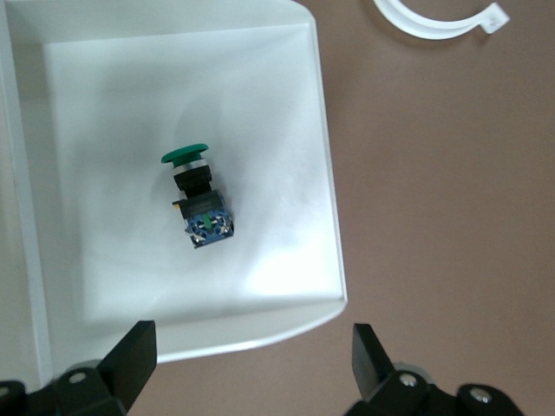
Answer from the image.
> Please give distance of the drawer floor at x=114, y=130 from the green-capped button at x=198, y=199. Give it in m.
About 0.10 meters.
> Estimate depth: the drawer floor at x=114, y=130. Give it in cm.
About 28 centimeters.
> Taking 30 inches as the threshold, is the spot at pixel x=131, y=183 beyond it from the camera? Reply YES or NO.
NO
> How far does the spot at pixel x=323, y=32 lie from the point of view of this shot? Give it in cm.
I'd estimate 37 centimeters.
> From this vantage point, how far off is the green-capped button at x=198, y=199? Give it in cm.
Close to 26 centimeters.
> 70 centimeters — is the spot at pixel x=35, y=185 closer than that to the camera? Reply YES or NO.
YES
